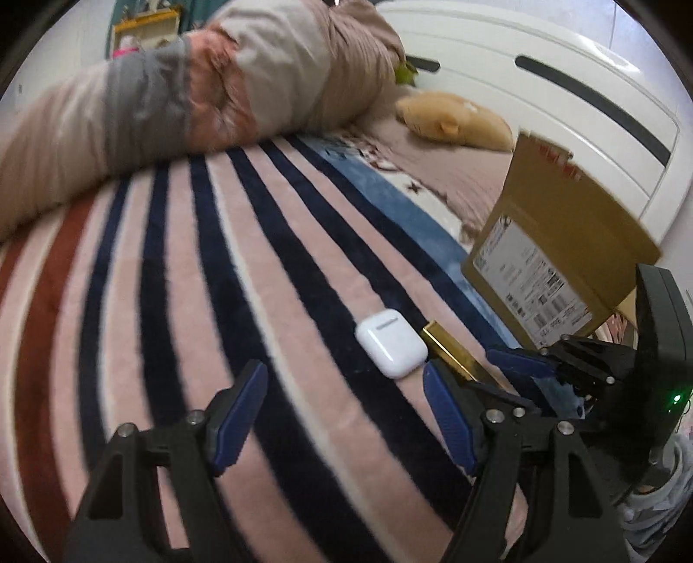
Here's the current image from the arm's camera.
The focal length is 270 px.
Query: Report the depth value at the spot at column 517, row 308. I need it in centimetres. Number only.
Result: 22.7
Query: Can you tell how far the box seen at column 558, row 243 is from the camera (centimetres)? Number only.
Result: 16.4
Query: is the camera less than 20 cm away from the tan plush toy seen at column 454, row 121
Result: no
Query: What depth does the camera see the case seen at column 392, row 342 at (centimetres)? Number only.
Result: 19.0
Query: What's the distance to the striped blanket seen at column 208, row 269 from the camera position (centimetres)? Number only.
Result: 22.0
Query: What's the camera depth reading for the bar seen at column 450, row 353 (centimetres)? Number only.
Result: 19.4
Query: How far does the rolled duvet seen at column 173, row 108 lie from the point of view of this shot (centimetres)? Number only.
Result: 27.4
